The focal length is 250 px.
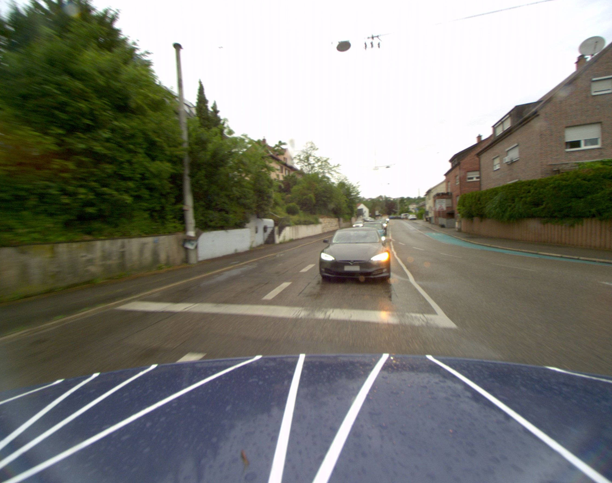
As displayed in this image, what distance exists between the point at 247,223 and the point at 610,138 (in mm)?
23938

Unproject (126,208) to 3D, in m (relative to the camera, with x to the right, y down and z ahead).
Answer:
(-5.54, -1.02, 7.47)

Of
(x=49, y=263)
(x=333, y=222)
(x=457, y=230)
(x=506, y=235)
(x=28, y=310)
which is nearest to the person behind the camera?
(x=28, y=310)

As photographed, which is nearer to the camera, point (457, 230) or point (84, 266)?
point (84, 266)

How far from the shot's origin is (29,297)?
583cm

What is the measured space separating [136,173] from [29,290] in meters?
4.28

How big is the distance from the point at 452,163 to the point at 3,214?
4601cm

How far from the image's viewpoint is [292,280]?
769cm

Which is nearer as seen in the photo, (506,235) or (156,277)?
(156,277)

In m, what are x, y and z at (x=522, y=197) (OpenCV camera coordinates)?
(13.92, -2.87, 15.96)

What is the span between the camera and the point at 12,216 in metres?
5.93

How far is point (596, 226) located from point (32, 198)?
23.9 metres

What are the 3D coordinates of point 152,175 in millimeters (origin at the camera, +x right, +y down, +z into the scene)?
(-5332, -2287, 8375)

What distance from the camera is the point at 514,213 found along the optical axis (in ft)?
54.5

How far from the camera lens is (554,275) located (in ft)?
27.0

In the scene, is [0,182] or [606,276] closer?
[0,182]

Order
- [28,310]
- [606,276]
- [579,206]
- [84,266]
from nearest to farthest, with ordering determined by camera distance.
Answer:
[28,310], [84,266], [606,276], [579,206]

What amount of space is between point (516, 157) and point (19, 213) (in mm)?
28602

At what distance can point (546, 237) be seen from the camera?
15.3 m

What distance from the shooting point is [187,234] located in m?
10.5

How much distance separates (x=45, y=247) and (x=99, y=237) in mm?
1372

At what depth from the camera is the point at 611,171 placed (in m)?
12.1

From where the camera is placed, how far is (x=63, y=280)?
21.2 ft
